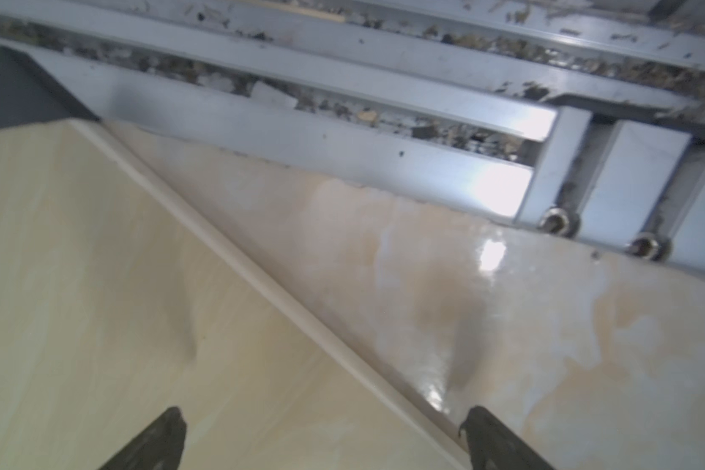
If I wanted my jaws lined up with the black corner cap seen at [24, 96], how far would I slide sideways? Reply in plain English.
Answer: For the black corner cap seen at [24, 96]: 10.2 centimeters left.
how far is the black corner cap seen at [24, 96] in front of gripper along the direction its pointing
Reply in plain English.
Answer: 4.3 centimeters forward.
Vertical offset of the black corner cap seen at [24, 96] w.r.t. gripper axis, tool frame. Reply in plain English.
Answer: Just 8.8 centimeters up.
